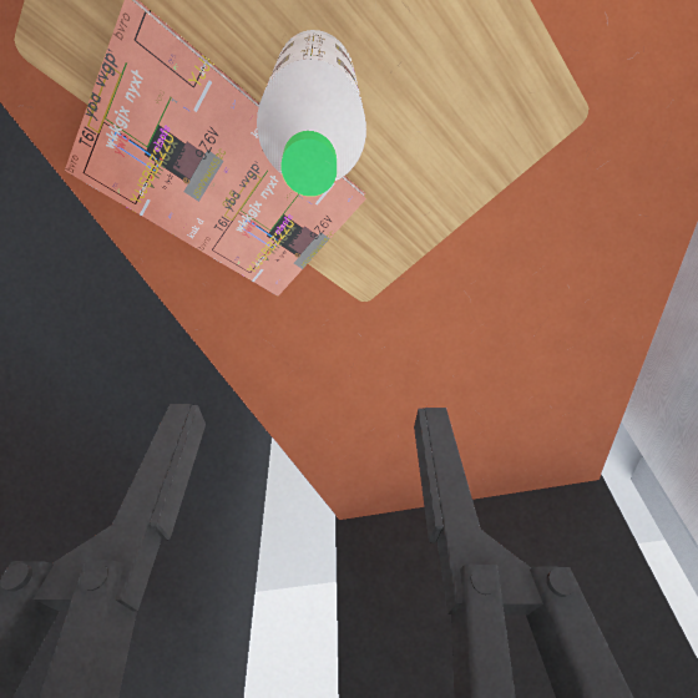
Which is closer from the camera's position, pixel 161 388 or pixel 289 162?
pixel 289 162

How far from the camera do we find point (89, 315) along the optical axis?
0.696m

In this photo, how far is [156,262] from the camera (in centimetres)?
47.4

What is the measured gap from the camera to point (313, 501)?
2.768 metres

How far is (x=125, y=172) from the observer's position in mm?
386

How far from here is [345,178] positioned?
410 mm

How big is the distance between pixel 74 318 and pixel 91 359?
7.4 cm

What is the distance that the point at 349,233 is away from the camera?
17.99 inches

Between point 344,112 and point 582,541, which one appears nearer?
point 344,112

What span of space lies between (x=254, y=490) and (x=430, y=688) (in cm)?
62.1

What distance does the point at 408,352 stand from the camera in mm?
604

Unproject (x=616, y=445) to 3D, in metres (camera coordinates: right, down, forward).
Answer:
(1.609, 0.581, 2.378)

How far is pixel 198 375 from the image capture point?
99.1cm

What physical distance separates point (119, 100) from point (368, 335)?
381mm

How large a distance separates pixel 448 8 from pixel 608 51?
149 mm

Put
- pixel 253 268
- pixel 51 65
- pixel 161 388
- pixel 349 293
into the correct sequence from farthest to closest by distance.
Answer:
pixel 161 388 → pixel 349 293 → pixel 253 268 → pixel 51 65

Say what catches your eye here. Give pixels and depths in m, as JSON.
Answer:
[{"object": "bottle", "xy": [312, 111], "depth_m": 0.220}, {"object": "book", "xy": [197, 156], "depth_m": 0.378}]

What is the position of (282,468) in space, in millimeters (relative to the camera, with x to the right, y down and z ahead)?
(-406, 724, 2404)
